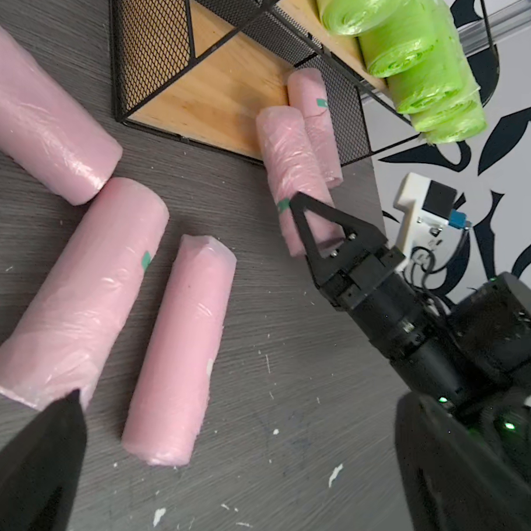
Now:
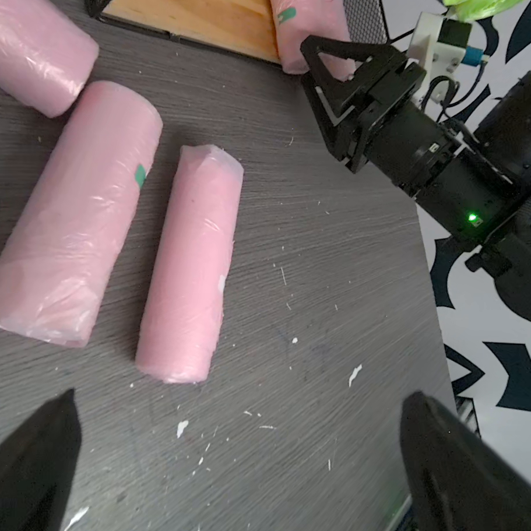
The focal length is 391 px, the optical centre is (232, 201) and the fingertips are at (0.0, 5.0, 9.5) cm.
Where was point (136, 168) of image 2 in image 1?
[143, 254]
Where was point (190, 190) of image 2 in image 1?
[187, 276]
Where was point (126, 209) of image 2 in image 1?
[131, 291]
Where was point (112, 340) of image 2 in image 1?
[101, 416]
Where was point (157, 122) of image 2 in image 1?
[165, 214]
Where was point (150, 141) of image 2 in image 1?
[157, 231]
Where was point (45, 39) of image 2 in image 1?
[80, 144]
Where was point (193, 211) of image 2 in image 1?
[189, 295]
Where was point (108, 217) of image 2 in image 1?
[115, 297]
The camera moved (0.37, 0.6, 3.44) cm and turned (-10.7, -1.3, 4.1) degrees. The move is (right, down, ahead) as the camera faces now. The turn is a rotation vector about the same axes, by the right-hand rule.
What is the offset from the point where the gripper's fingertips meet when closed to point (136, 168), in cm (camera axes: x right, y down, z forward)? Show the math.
In image 1: (143, 254)
Lens distortion: small
Corrected for the turn = (143, 254) rotated by (10.7, 1.3, -4.1) degrees = (154, 186)
Disparity in x = 154 - 136 = 18 px
Pixels from centre = 154 - 232 = -78 px
Depth = (focal length × move right - pixels from centre × move ahead) / disparity = (391 × 0.37 - (-78) × 3.44) / 18 = (144.67 - (-268.32)) / 18 = 412.99 / 18 = 22.9 cm
Right of the camera = (x - centre x) × depth / focal length = (136 - 232) × 22.9 / 391 = -5.6 cm
Down from the camera = (y - centre y) × depth / focal length = (168 - 201) × 22.9 / 391 = -1.9 cm
From the fingertips = (right, down, depth) - fingertips = (-5.6, -1.9, 22.9) - (0.0, 5.0, 9.5) = (-5.6, -6.9, 13.4) cm
If I closed now, would that point be between the fingertips? no
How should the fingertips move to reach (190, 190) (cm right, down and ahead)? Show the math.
In image 1: (187, 276)
Lens distortion: small, but non-square pixels can throw off triangulation
Depth by eye ≈ 26.0 cm
Right of the camera = (x - centre x) × depth / focal length = (190 - 232) × 26.0 / 391 = -2.8 cm
Down from the camera = (y - centre y) × depth / focal length = (190 - 201) × 26.0 / 391 = -0.7 cm
From the fingertips = (right, down, depth) - fingertips = (-2.8, -0.7, 26.0) - (0.0, 5.0, 9.5) = (-2.8, -5.7, 16.5) cm
If I closed now, would that point be between the fingertips? no
